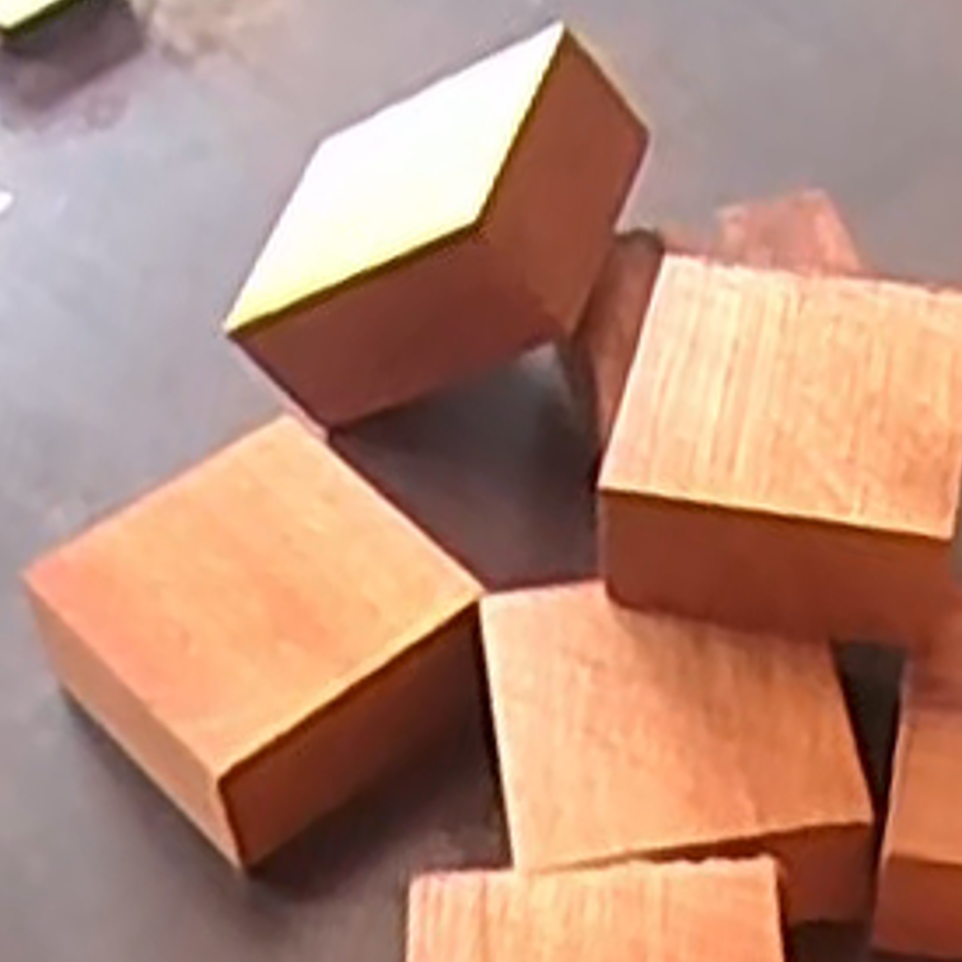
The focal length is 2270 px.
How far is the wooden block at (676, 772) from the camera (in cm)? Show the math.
Endpoints: (496, 751), (860, 751)
True size ≈ 5.9 cm
Size in the image = 860 − 496 = 364 px
Depth = focal length × true size ÷ size in the image = 2270 × 5.9 ÷ 364 = 36.8 cm
